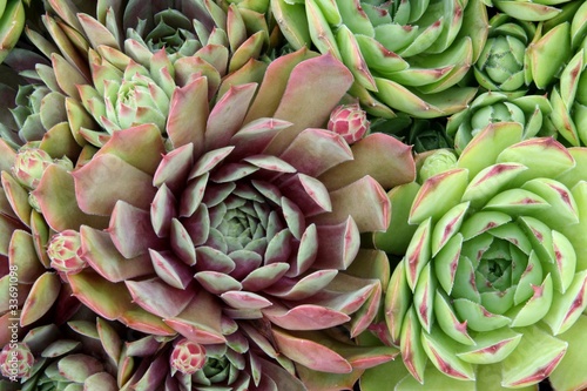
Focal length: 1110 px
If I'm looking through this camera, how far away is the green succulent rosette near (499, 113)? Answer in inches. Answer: Approx. 12.7 inches
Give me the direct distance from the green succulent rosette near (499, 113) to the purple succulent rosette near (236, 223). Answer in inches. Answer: Approx. 3.4 inches
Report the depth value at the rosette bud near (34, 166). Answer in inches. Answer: Approx. 11.4 inches
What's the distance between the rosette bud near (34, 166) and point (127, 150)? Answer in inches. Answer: Approx. 1.0 inches
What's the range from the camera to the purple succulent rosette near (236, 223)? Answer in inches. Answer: Approx. 11.7 inches
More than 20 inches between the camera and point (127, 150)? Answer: No
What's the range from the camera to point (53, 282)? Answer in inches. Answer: Approx. 11.4 inches
